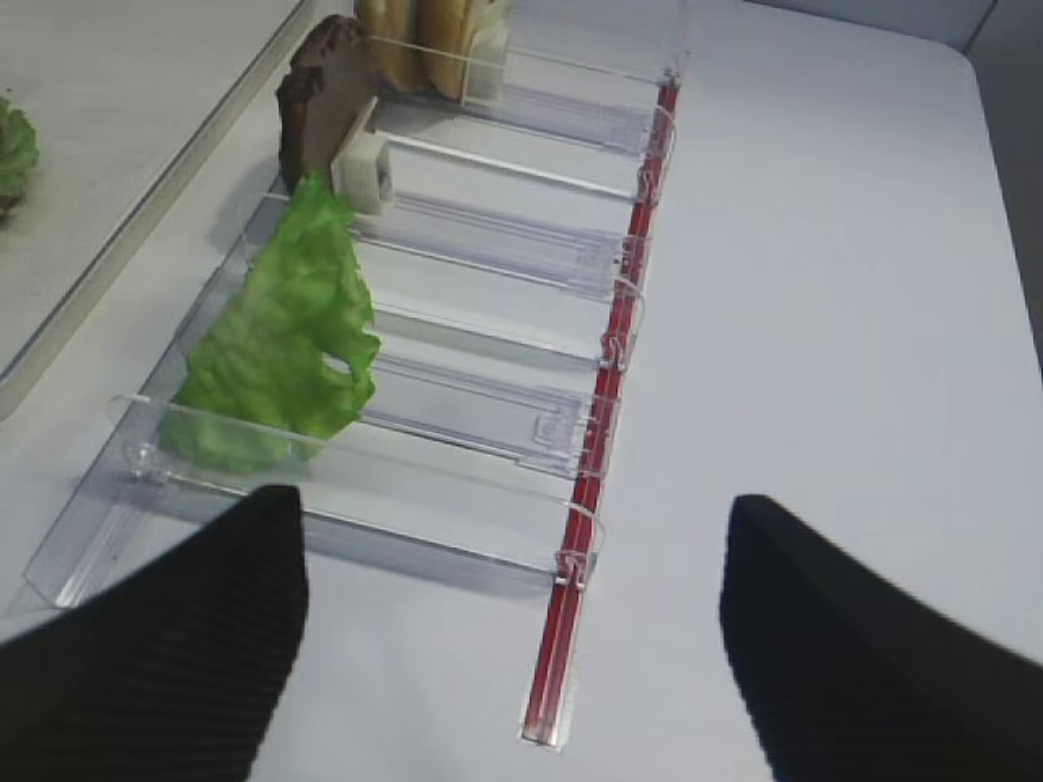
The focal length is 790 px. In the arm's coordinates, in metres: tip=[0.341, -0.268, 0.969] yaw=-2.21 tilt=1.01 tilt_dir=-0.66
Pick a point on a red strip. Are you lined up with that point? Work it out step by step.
Red strip: pixel (595, 491)
Where the gripper would land if it went straight down: (502, 752)
Error right in the picture ≈ 0.036 m
Error up in the picture ≈ 0.097 m
Picture right, in the arm's axes = (cos(yaw), sin(yaw)) = (cos(-2.21), sin(-2.21)) = (-0.597, -0.803)
Picture up, in the arm's axes = (-sin(yaw), cos(yaw)) = (0.803, -0.597)
Move = error right × picture right + error up × picture up = 0.036 × (-0.597, -0.803) + 0.097 × (0.803, -0.597) = (0.056, -0.087) m
New position = tip + move = (0.341, -0.268) + (0.056, -0.087) = (0.397, -0.355) m
Distance to move = √(0.056² + (-0.087)²) = 0.103 m
Lined up (within 0.02 m)? 0.103 ≥ 0.02, so no
